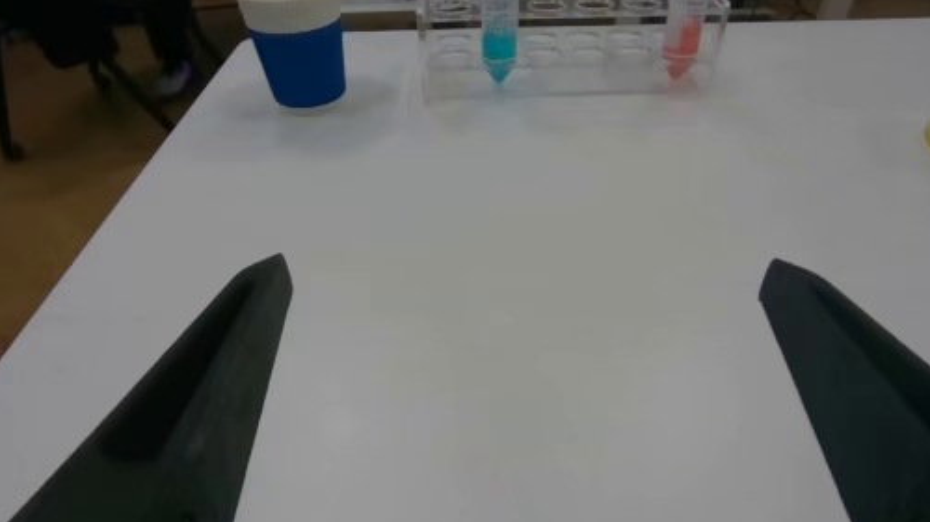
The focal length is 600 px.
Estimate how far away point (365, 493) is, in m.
0.244
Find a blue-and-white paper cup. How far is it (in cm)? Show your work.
Location: (300, 54)
Edge pixels: (254, 41), (341, 36)
Apparent size = sqrt((341 - 254)**2 + (41 - 36)**2) = 87 px
Real size ~ 6.4 cm
Distance = focal length * real size / apparent size = 600 * 6.4 / 87 = 44.1 cm
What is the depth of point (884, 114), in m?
0.469
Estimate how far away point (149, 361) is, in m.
0.299
